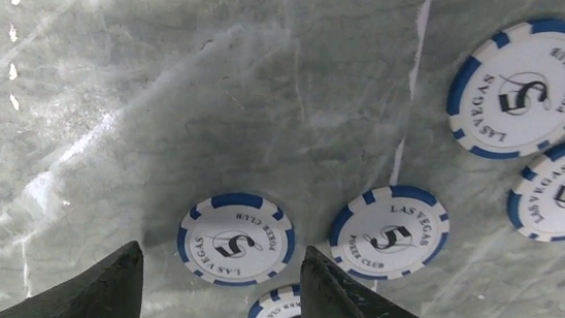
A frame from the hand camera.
How far does the hand have to reach forward to get level with the blue-and-white chip at pixel (528,81), in m? Tell me briefly.
Answer:
Roughly 0.021 m ahead of the tips.
does the gripper need to shift right to line up with the blue-and-white chip at pixel (528,81)
Reply YES or NO.
Answer:
YES
